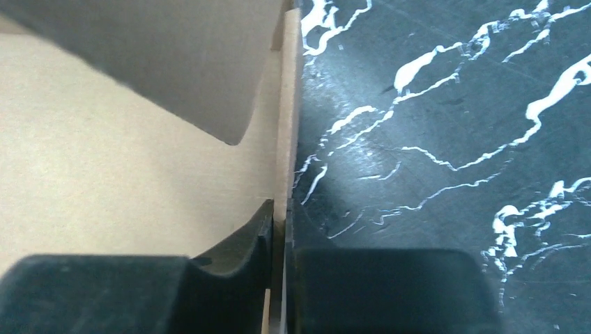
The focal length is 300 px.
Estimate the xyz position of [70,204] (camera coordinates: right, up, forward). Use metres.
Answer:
(-0.135, -0.020, 0.179)

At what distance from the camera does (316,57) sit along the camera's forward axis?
16.2 centimetres

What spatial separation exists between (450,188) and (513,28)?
0.294 feet

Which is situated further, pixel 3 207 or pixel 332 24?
pixel 3 207

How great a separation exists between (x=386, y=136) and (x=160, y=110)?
0.127 metres

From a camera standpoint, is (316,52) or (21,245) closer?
(316,52)

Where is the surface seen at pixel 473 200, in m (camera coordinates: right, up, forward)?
(0.101, -0.017, 0.171)

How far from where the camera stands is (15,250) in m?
0.185

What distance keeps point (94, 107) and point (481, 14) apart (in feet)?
0.709

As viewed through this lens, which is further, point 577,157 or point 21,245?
point 21,245

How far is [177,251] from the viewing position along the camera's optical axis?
180mm

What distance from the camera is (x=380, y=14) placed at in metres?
0.157

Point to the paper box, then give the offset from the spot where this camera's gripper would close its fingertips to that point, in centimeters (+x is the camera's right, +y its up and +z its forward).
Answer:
(125, 153), offset (-9.0, 2.7, 2.3)

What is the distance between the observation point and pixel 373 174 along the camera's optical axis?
17.1cm

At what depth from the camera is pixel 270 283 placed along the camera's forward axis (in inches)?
4.11

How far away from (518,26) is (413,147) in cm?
8.0

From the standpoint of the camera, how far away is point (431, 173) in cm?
16.9

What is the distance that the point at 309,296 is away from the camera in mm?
32
